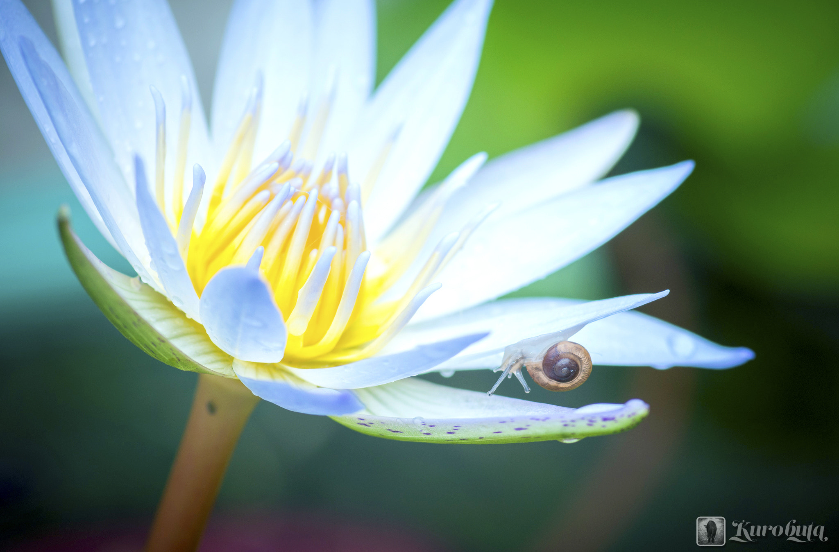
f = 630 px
For this image, determine the depth of the brown spiral snail shell located at column 561, row 367. I need it in centimetres. -> Roughly 7.8cm from the viewpoint.
Length of the straight line joining the pale blue petal located at column 595, row 337 and the brown spiral snail shell located at column 561, row 367 (centimetres)? -> Around 1.9cm, point to point.
What's the minimum gripper opening that fits around the flower stem located at column 200, row 463 (centimetres)? -> 0.7cm wide.
How far from the camera would you say the pale blue petal located at column 595, row 337 is (centimetres)? -> The depth is 9.5cm.
